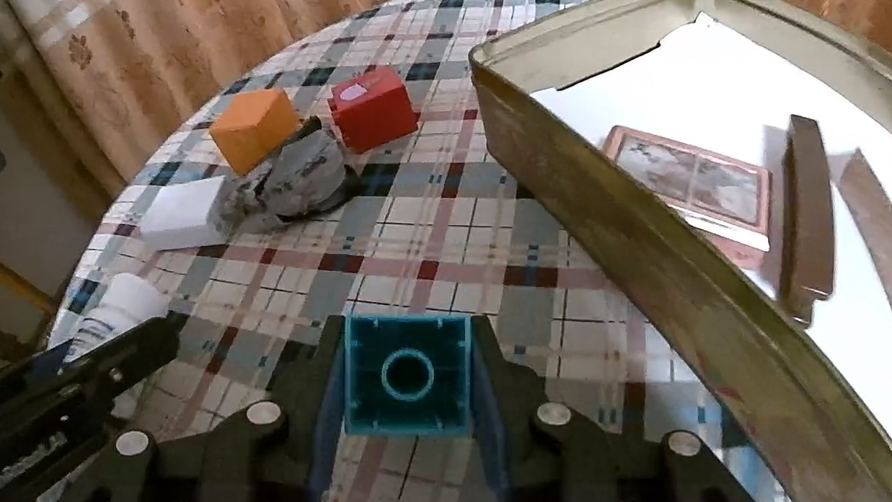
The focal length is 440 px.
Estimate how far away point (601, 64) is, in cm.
23.2
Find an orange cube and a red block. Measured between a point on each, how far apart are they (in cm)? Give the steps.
Orange cube: at (256, 122), depth ≈ 24.0 cm
Red block: at (372, 112), depth ≈ 23.8 cm
Offset across the image ≈ 6.7 cm
Depth offset = 24.0 - 23.8 = 0.2 cm
Distance = √(offset across the image² + depth offset²) = √(6.7² + 0.2²) = 6.7 cm
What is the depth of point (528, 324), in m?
0.15
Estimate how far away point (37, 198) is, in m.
1.02
